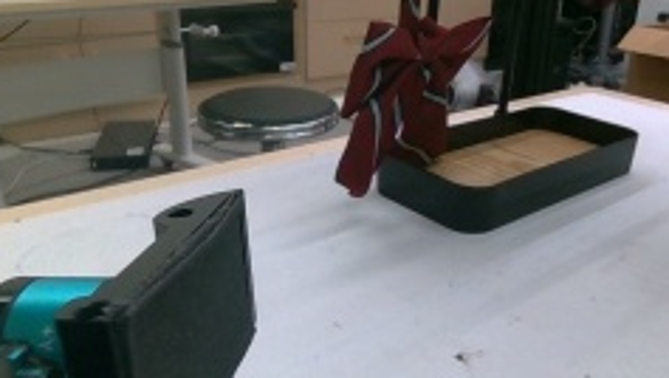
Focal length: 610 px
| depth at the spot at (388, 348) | 25.8 cm |
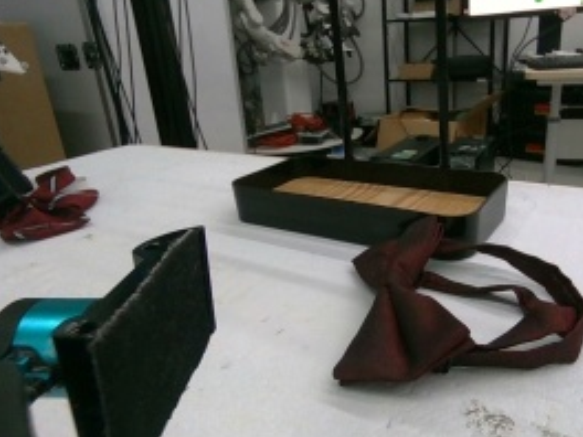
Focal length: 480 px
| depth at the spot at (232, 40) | 262.8 cm |
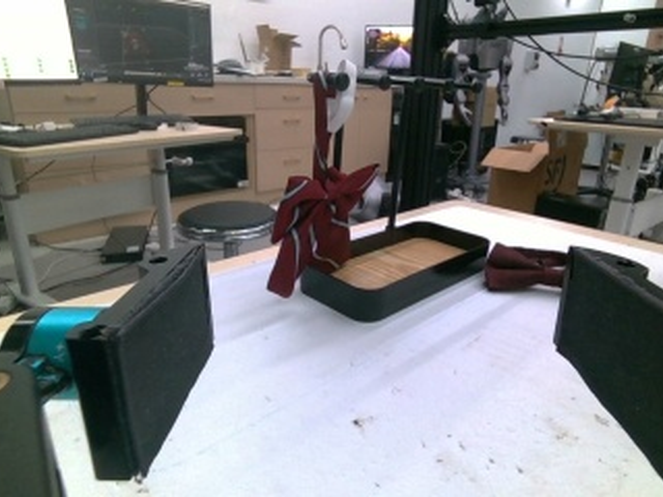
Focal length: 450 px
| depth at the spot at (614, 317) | 8.2 cm |
